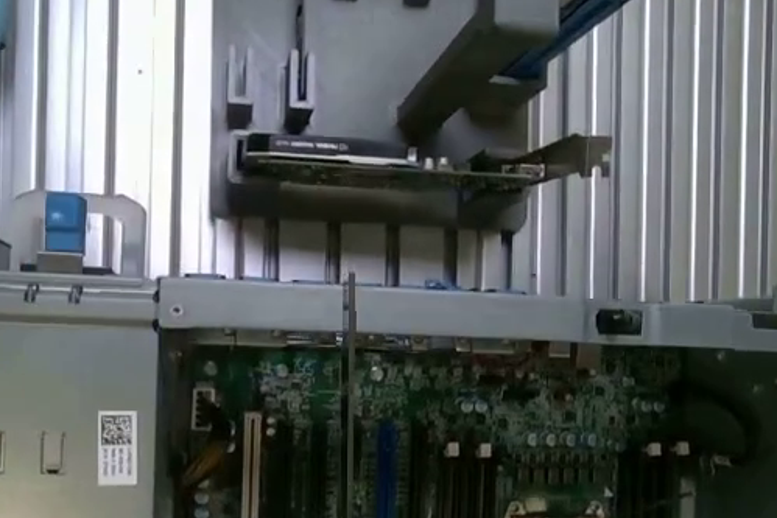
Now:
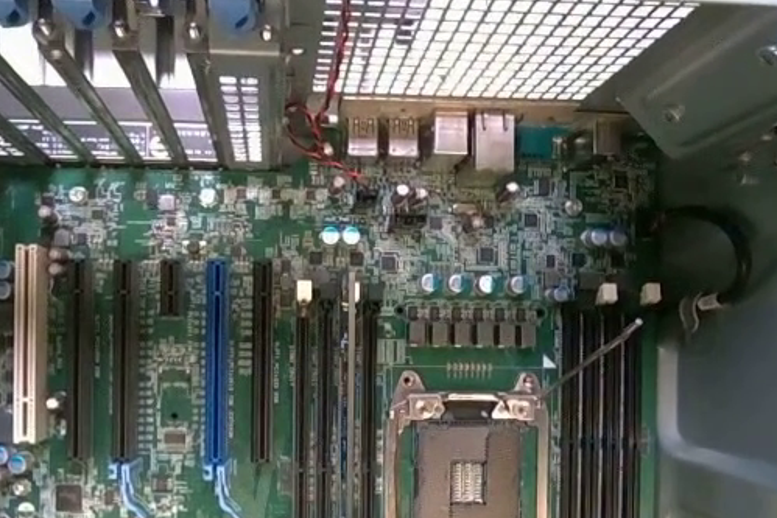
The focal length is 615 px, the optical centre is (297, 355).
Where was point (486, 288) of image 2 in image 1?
[571, 443]
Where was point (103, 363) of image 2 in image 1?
[297, 497]
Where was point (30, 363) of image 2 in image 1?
[253, 503]
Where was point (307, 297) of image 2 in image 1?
[456, 454]
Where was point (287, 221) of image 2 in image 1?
[432, 391]
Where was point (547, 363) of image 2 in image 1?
[607, 493]
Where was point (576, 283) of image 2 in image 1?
[629, 437]
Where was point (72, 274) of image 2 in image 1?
[281, 434]
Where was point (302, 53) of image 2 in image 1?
hidden
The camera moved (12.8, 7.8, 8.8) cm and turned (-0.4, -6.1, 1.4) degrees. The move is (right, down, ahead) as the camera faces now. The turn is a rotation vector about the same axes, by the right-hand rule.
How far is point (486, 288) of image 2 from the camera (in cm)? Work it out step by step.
In image 1: (571, 443)
Lens distortion: small
Corrected for the turn = (571, 443) rotated by (0.4, 6.1, -1.4) degrees = (656, 436)
Disparity in x = 656 − 486 = 170 px
Pixels from centre = 656 − 297 = 359 px
Depth = (focal length × move right − pixels from centre × move ahead) ÷ disparity = (615 × 12.8 − 359 × 8.8) ÷ 170 = (7872 − 3159.2) ÷ 170 = 4712.8 ÷ 170 = 27.7 cm
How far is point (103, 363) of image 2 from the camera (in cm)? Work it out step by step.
In image 1: (297, 497)
Lens distortion: small
Corrected for the turn = (297, 497) rotated by (0.4, 6.1, -1.4) degrees = (366, 492)
Disparity in x = 366 − 103 = 263 px
Pixels from centre = 366 − 297 = 69 px
Depth = (focal length × move right − pixels from centre × move ahead) ÷ disparity = (615 × 12.8 − 69 × 8.8) ÷ 263 = (7872 − 607.2) ÷ 263 = 7264.8 ÷ 263 = 27.6 cm
